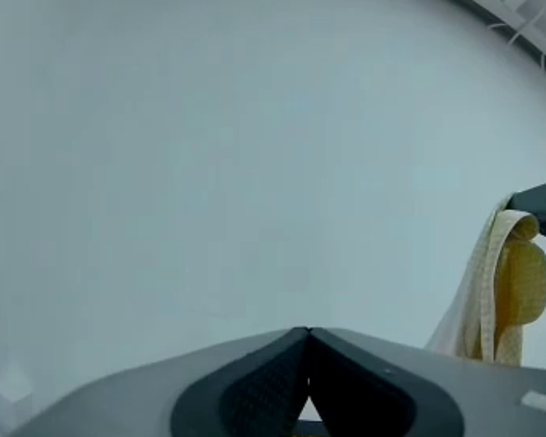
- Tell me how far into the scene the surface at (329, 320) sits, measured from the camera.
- 65.3 centimeters.
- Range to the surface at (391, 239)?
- 68.5 centimeters.
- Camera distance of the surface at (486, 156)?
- 73.6 centimeters.
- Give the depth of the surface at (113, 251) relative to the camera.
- 66.2 centimeters.
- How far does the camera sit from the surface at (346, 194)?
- 69.9 centimeters.
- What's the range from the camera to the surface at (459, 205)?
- 70.5 centimeters.
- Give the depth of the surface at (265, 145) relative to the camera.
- 71.1 centimeters.
